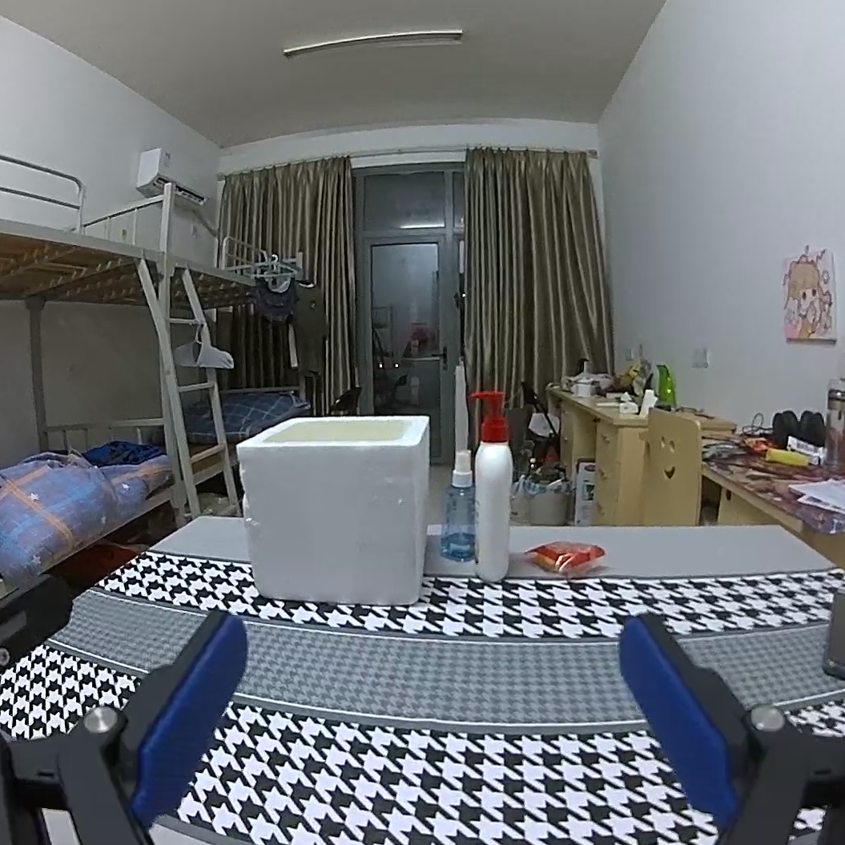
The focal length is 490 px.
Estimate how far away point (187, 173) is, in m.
3.144
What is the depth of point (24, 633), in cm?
10.2
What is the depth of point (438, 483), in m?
3.751
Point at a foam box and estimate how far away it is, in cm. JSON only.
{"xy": [335, 519], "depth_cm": 44.6}
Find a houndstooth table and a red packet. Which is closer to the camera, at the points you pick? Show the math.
Houndstooth table: pixel (432, 767), depth ~ 26.4 cm
Red packet: pixel (565, 555), depth ~ 52.5 cm
Comparison: 26.4 < 52.5
Closer to the camera: houndstooth table
